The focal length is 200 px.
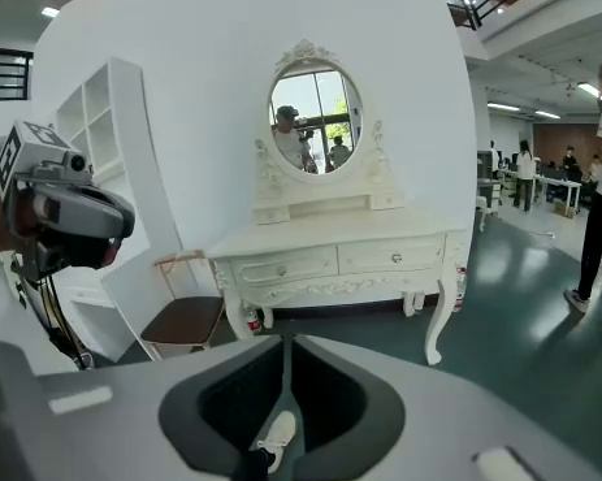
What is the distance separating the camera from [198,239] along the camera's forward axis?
1.21 m

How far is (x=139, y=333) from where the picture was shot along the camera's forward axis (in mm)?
785

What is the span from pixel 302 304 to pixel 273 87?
4.178 feet

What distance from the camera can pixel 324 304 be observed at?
1238mm

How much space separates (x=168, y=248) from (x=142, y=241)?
0.18 m

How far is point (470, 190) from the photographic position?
3.128 ft

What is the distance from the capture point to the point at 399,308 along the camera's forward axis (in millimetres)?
1184

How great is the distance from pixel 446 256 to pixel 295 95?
3.283 feet

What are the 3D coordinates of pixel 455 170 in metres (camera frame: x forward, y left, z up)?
(0.923, -0.877, 0.394)

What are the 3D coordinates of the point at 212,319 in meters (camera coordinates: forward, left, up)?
(0.879, 0.437, -0.392)

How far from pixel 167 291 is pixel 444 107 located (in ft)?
6.30

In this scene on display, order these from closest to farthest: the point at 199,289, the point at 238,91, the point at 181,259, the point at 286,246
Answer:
the point at 286,246 → the point at 238,91 → the point at 181,259 → the point at 199,289

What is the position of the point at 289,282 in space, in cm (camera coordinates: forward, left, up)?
(72.8, 4.4, -16.0)

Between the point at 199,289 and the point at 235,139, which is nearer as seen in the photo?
the point at 235,139

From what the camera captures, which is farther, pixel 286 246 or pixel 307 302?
pixel 307 302

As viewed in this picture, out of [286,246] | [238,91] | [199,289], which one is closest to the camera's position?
[286,246]

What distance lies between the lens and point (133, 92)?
0.77m

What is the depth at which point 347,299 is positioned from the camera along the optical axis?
120.7 cm

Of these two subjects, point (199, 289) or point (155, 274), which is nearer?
point (155, 274)

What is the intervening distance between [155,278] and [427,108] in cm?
177.0

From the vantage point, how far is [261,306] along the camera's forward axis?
2.565 ft

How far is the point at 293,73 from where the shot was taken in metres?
0.82

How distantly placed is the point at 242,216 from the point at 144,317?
0.80 m
